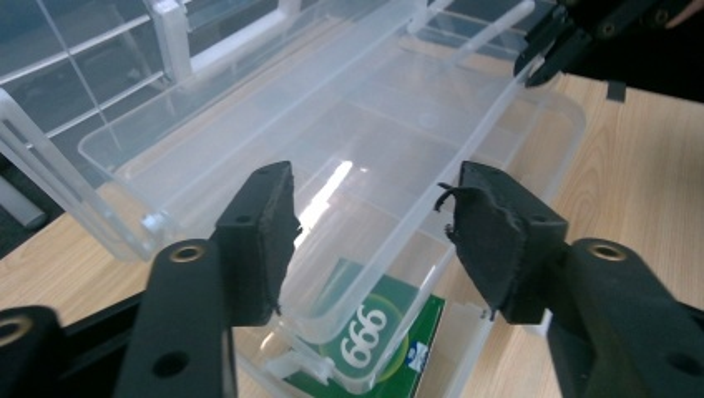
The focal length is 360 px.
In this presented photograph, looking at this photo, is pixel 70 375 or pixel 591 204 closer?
pixel 70 375

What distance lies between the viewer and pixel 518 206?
8.4 cm

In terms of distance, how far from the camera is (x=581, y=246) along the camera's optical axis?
7.4cm

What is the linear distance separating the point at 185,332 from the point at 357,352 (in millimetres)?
176

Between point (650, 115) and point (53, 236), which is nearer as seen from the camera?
point (53, 236)

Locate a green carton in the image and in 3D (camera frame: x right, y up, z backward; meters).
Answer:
[374,340], at (0.013, -0.085, -0.217)

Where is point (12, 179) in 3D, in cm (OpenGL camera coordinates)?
(-132.2, 7.6, -139.2)

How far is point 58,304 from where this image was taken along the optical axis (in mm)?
325

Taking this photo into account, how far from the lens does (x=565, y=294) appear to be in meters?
0.074

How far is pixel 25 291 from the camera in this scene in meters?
0.335

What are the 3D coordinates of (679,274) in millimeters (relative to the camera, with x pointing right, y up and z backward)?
(286, -66, -313)

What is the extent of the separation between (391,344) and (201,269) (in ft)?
0.550

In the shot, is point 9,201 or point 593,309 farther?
point 9,201

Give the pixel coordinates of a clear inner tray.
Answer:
[332, 140]

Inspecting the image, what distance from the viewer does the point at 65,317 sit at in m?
0.315

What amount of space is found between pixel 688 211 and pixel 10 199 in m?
1.753

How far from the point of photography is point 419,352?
0.718ft

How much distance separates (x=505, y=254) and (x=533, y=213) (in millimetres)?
12

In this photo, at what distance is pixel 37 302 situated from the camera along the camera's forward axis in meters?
0.327
